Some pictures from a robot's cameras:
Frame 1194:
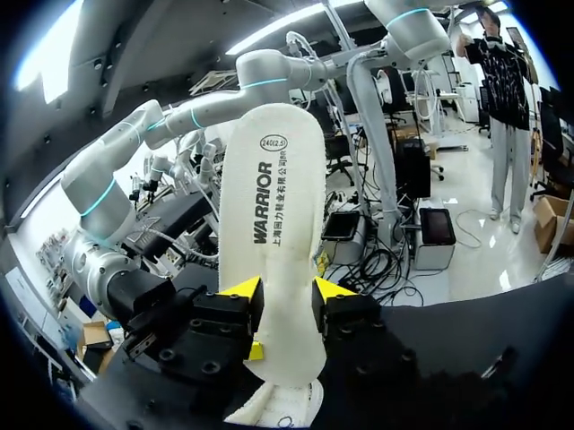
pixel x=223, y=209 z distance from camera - 4.8 inches
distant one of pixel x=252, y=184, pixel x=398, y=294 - Pixel x=398, y=294
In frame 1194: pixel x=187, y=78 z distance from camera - 132.7 inches
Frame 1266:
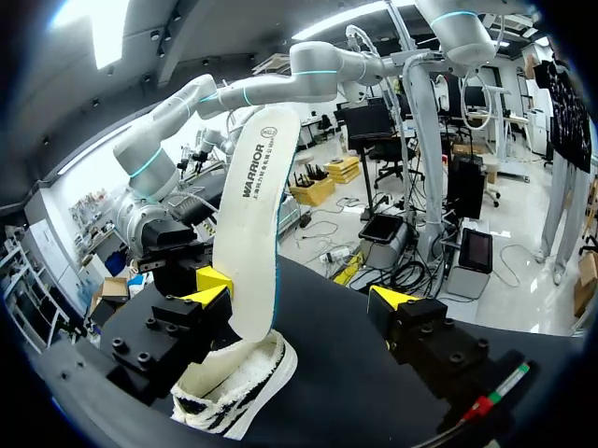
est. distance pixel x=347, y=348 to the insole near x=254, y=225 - 8.6 inches
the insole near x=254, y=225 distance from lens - 6.7 inches
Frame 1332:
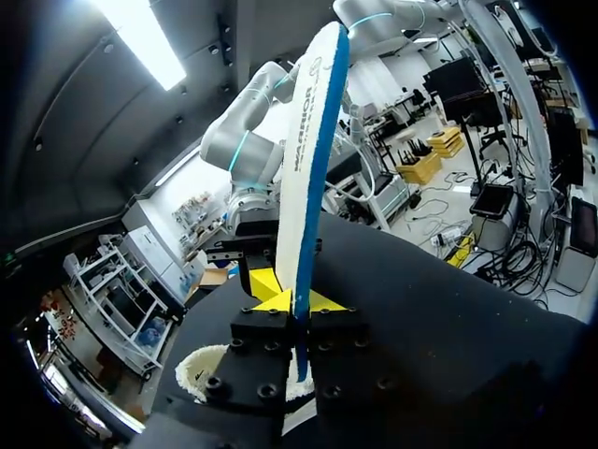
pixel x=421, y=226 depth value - 54.6 inches
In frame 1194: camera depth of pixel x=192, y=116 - 16.7 inches
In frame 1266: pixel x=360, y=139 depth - 55.9 inches
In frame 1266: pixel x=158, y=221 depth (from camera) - 9.9 inches
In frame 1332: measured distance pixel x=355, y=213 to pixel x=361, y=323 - 79.3 inches
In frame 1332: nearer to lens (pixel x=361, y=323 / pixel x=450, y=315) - Pixel x=361, y=323
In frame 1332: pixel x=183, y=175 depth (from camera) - 167.4 inches
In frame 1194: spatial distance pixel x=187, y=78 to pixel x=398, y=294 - 216.1 inches
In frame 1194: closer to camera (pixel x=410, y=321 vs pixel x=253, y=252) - Pixel x=253, y=252
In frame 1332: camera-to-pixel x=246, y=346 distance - 2.6 inches
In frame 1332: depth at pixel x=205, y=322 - 18.6 inches
